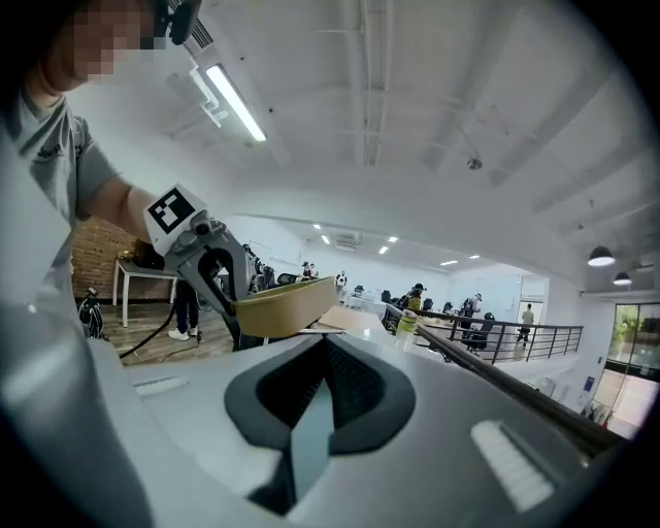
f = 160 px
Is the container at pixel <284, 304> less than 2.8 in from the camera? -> no
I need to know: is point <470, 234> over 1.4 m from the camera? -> yes
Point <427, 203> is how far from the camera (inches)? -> 93.4
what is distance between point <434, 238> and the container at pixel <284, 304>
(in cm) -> 290.4
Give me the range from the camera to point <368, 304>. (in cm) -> 395.5
